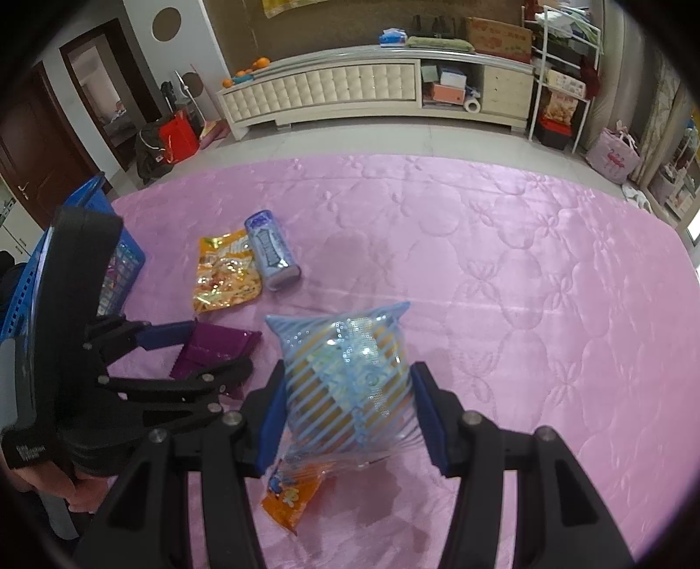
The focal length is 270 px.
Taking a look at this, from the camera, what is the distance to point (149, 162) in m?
1.23

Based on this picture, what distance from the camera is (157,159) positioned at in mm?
1245

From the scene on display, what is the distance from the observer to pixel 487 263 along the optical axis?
0.606 feet

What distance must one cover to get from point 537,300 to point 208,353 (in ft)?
0.79

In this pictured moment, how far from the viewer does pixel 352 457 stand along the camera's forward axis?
93 millimetres

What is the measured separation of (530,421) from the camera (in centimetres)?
12.7

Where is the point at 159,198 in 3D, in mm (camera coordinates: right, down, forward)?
(-313, -162, 332)

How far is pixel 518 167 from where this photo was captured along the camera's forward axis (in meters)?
0.86

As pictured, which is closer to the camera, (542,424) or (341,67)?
(542,424)

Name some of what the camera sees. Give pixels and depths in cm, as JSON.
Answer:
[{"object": "low cabinet", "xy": [350, 92], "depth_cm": 103.1}, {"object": "pink quilted cloth", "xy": [525, 284], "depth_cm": 17.1}, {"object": "blue striped snack bag", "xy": [348, 389], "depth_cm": 9.3}]

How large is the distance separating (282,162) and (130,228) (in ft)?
0.90

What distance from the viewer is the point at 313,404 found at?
0.307 feet

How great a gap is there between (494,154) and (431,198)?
40.63 inches

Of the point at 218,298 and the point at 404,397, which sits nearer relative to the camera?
the point at 404,397

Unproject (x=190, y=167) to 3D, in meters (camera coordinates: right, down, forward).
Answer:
(-0.999, -0.809, 1.300)

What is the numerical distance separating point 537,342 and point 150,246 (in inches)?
16.36

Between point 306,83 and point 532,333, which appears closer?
point 532,333

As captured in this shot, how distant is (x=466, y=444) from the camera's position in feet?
0.21
